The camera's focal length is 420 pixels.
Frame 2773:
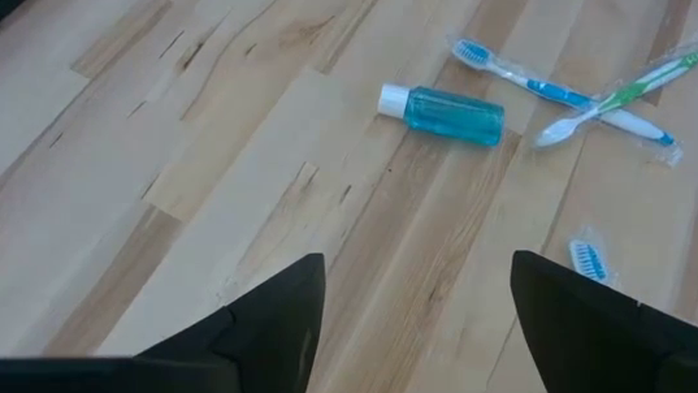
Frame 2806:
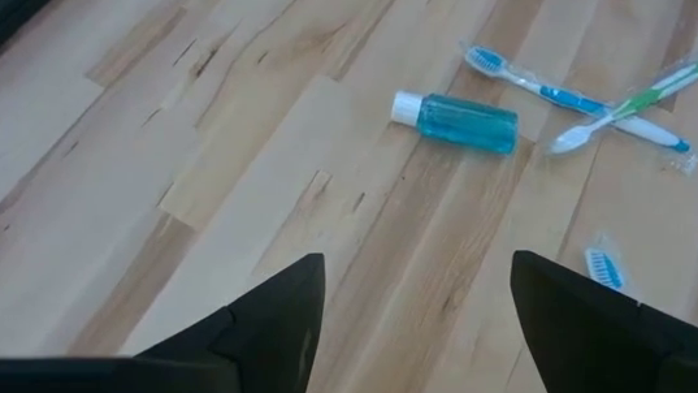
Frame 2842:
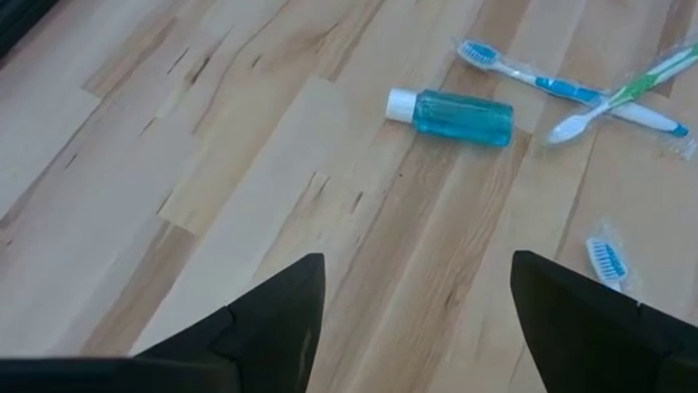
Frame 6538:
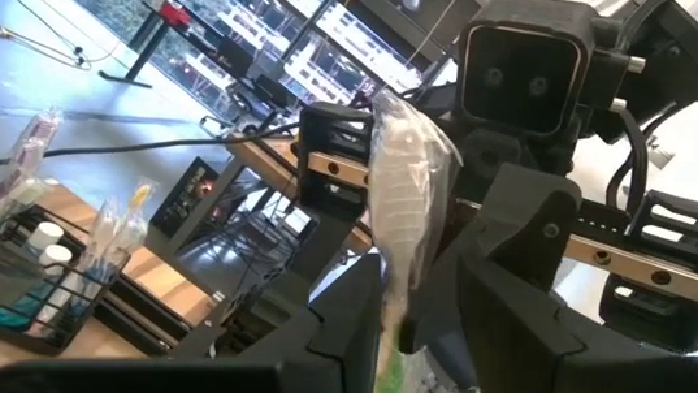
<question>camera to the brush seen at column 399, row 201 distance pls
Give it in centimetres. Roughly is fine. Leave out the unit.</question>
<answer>10</answer>
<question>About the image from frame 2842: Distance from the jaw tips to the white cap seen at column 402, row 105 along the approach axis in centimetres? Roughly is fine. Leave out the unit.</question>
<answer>21</answer>
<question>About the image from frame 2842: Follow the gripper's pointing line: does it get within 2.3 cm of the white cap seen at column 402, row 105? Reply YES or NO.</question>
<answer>YES</answer>
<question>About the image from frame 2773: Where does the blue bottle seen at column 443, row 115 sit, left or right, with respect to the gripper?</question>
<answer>right</answer>
